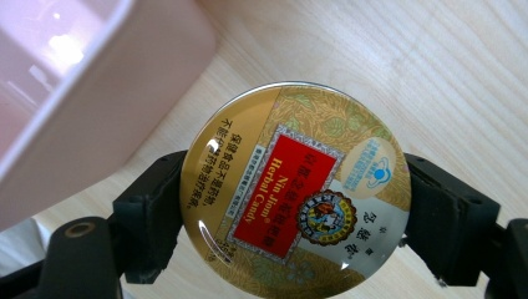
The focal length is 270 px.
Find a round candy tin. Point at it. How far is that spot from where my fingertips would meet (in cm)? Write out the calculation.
Where the fingertips would meet: at (284, 164), depth: about 11.2 cm
Round candy tin: at (295, 191), depth: about 7.0 cm
Forward = object depth - fingertip depth = 7.0 - 11.2 = -4.2 cm
Right of the fingertips: about -0.1 cm
Down from the fingertips: about 0.4 cm
Total distance = sqrt(forward^2 + right^2 + down^2) = sqrt((-4.2)^2 + (-0.1)^2 + 0.4^2) = 4.2 cm
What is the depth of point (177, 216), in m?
0.078
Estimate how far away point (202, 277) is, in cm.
23.3
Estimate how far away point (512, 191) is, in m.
0.205
